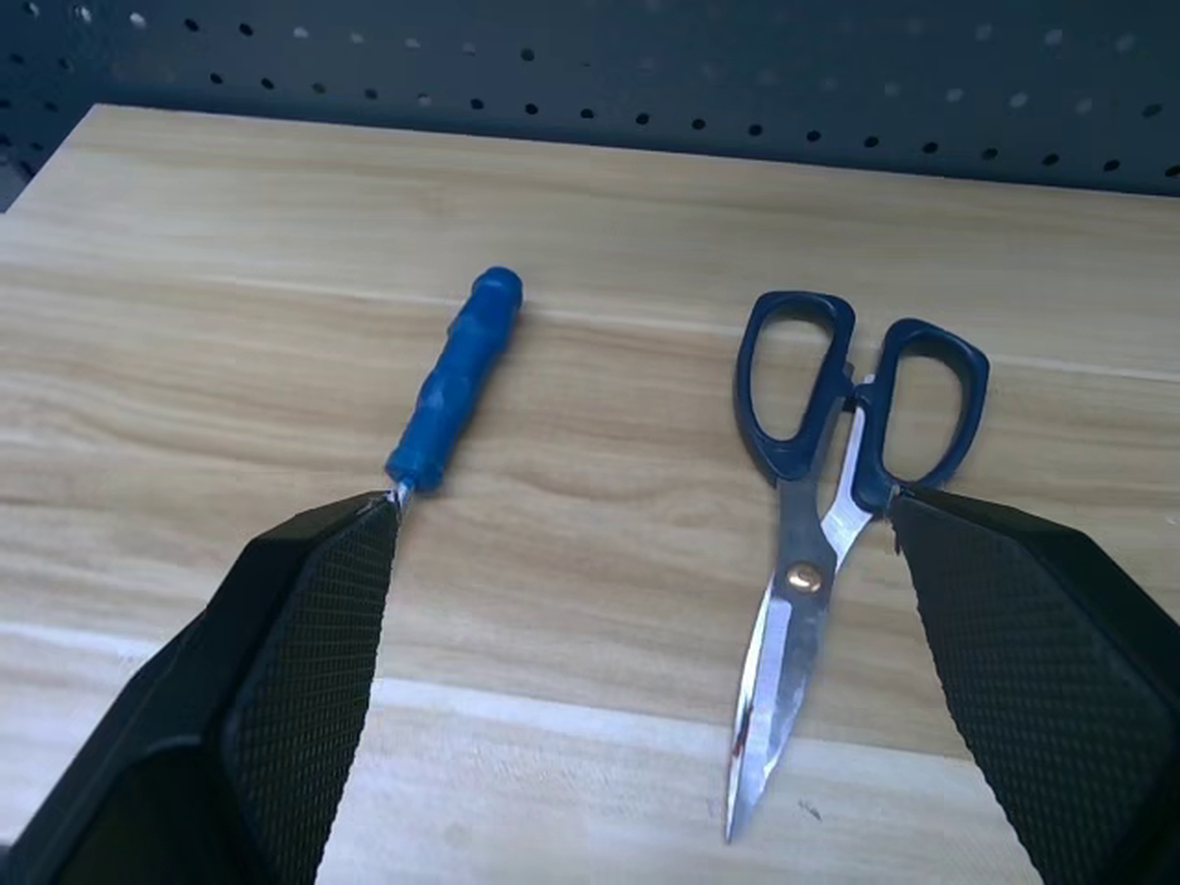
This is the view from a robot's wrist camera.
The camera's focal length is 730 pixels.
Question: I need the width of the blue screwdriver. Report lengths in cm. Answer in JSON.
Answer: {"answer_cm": 1.9}

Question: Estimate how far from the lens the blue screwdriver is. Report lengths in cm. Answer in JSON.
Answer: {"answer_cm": 25.6}

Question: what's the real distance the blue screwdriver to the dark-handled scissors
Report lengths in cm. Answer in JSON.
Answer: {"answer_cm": 13.0}

